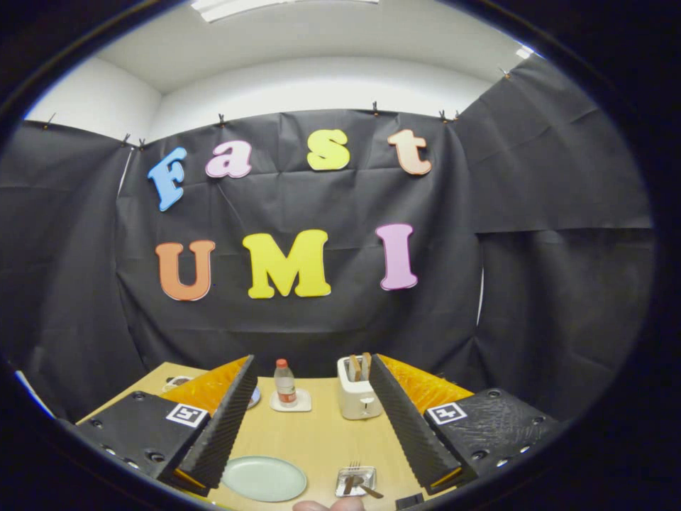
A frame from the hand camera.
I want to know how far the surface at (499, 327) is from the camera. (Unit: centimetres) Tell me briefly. From the viewpoint of this photo, the surface at (499, 327) is 67.6 centimetres away.
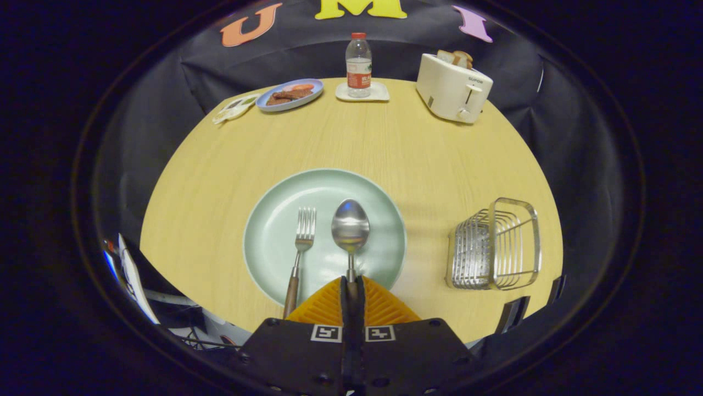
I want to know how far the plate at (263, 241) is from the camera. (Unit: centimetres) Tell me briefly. From the viewpoint of this photo, the plate at (263, 241) is 20.5 centimetres away.
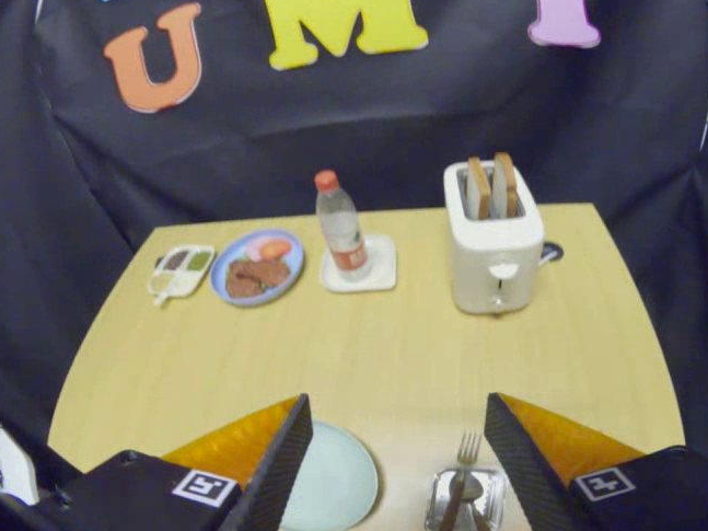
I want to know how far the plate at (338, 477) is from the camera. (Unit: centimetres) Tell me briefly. From the viewpoint of this photo, the plate at (338, 477) is 36.1 centimetres away.
